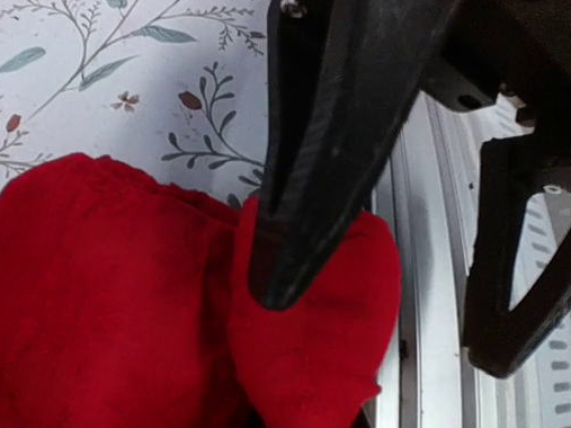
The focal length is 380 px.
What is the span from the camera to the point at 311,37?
0.09 m

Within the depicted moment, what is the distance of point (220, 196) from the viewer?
5.12 inches

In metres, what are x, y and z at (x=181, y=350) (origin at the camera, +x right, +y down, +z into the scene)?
(-0.027, 0.036, 0.094)

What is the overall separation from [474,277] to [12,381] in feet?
0.42

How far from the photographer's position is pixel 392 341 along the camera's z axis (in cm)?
12.6

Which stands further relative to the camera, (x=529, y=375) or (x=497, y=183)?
(x=529, y=375)

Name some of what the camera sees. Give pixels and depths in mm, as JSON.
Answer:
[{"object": "red socks", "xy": [95, 320], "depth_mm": 90}]

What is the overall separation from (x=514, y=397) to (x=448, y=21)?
152mm

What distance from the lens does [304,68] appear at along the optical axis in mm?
85

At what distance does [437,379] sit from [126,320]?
0.11 metres

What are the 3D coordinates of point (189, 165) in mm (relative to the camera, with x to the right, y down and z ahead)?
(-34, -17, 132)

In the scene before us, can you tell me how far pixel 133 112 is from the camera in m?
0.13

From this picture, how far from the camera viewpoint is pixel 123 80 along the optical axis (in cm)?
14.0

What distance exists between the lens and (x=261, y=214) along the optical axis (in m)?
0.07

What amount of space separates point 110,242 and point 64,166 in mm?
30

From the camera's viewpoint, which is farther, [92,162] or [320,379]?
[92,162]

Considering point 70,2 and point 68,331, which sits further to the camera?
point 70,2

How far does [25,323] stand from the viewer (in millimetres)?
82
